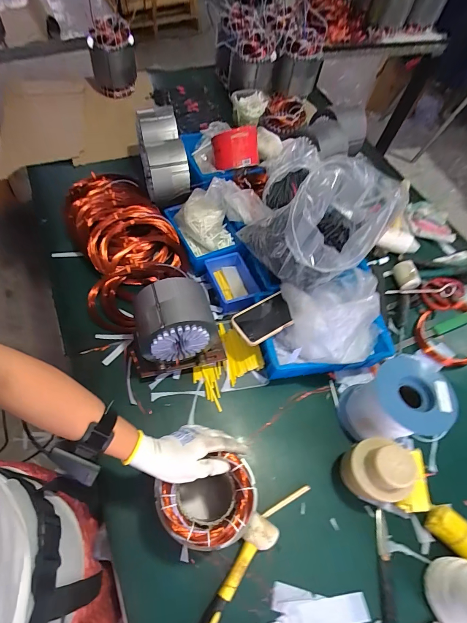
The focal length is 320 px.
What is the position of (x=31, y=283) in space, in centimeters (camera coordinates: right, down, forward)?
(-117.4, -14.2, 174.0)

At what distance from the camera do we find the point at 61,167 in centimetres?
111.2

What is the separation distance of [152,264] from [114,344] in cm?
24.0

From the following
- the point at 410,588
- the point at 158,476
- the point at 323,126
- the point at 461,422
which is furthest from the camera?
the point at 323,126

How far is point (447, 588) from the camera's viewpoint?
0.498 meters

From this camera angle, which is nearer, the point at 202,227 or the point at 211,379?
the point at 211,379

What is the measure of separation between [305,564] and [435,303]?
0.748 metres

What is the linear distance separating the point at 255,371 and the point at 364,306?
257 mm

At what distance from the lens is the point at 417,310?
945mm

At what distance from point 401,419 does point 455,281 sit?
0.524m

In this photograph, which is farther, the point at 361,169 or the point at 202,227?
the point at 202,227

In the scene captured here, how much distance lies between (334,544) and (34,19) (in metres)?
2.184

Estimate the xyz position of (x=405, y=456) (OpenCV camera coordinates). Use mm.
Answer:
(288, 257, 553)

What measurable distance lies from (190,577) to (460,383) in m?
0.757

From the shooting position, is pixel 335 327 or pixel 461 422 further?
pixel 461 422

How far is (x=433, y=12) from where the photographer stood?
1.860 metres

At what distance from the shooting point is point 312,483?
62.9cm

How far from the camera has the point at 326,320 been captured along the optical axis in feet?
2.135

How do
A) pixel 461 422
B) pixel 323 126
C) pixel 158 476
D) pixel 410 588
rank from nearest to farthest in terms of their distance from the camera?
pixel 158 476, pixel 410 588, pixel 461 422, pixel 323 126

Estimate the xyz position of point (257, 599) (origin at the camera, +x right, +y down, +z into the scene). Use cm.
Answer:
(4.4, 51.6, 48.8)

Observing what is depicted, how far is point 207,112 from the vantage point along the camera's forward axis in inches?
52.23

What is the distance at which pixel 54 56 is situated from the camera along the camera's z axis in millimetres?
1491

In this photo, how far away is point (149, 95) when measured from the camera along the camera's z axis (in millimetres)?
1373
